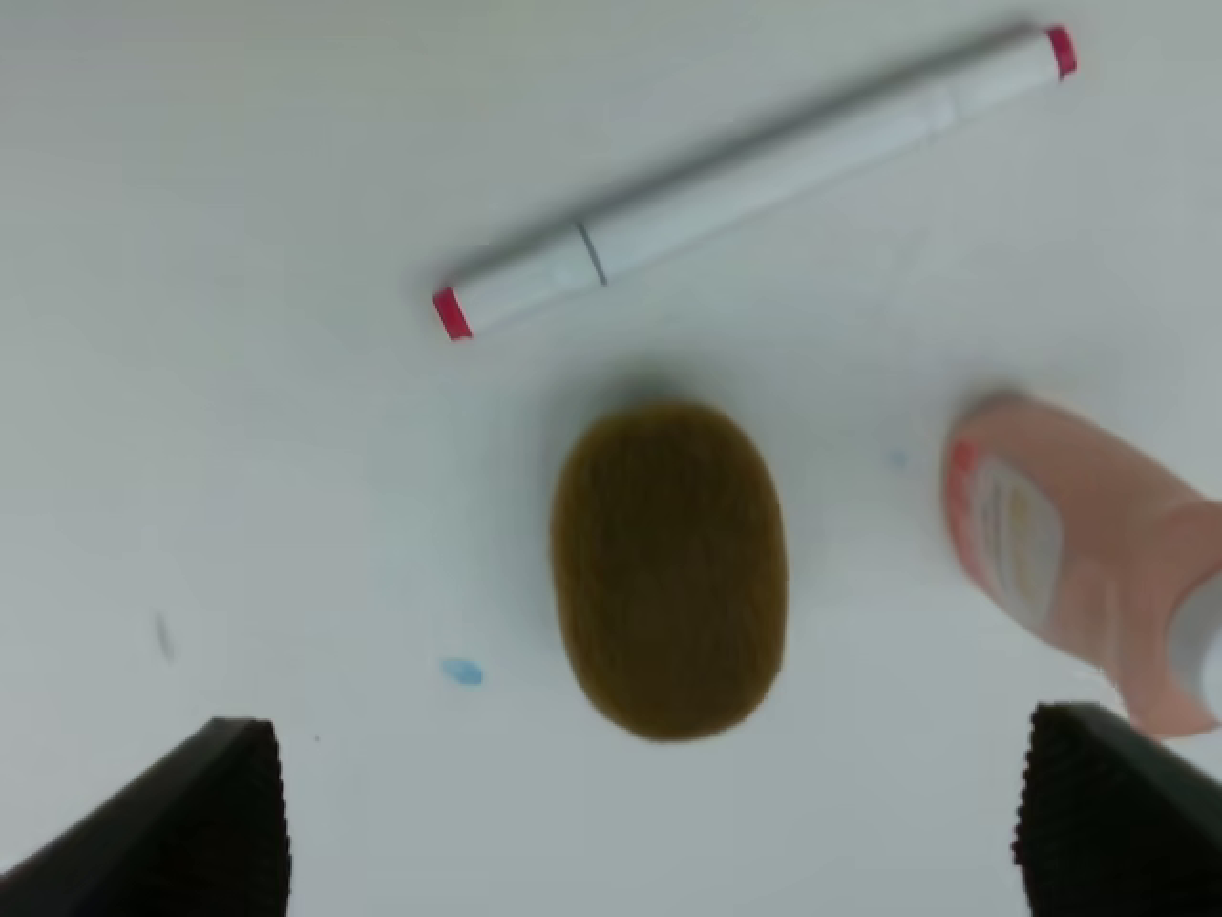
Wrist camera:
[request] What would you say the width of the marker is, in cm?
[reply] 1.3
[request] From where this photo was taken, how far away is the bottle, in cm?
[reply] 23.0
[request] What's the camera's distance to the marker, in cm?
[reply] 25.5
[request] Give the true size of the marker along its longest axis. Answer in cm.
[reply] 15.1
